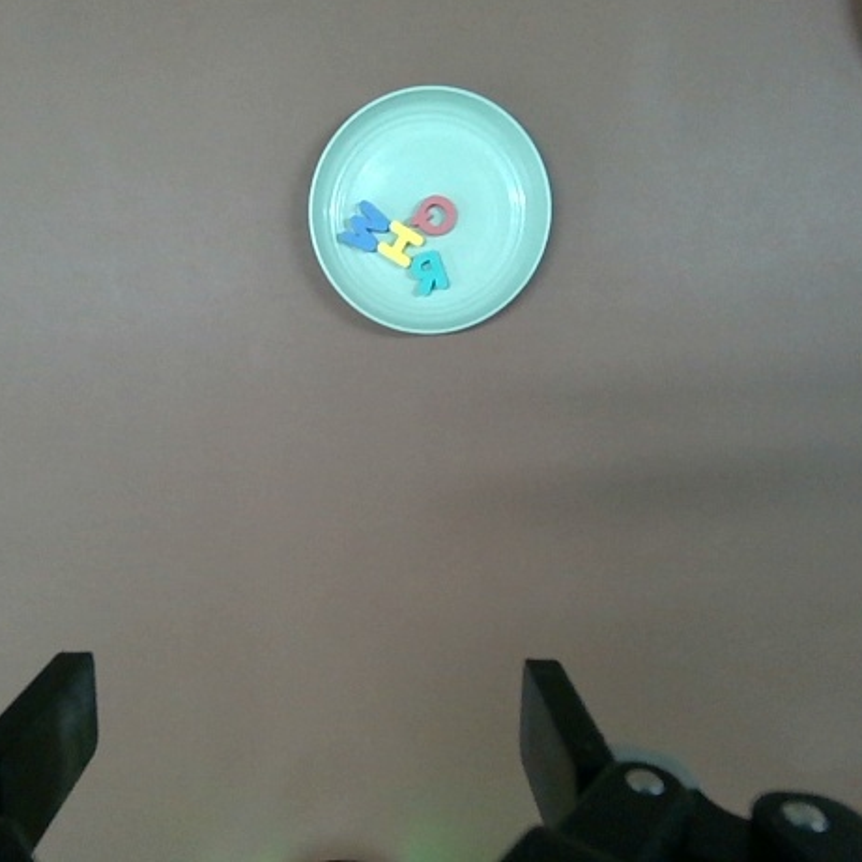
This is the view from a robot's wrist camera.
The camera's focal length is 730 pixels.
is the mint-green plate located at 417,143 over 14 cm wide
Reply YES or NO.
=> YES
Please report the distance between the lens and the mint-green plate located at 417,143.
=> 60.5 cm
